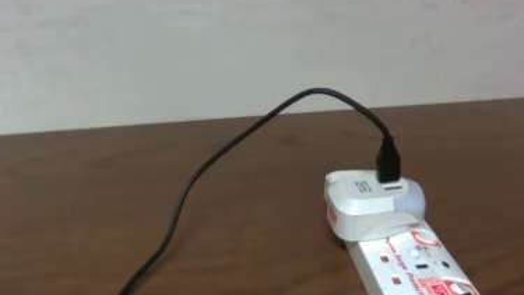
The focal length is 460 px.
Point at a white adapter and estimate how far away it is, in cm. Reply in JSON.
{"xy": [414, 278], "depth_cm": 30.2}
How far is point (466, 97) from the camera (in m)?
0.622
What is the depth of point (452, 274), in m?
0.302
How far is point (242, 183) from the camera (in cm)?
47.0
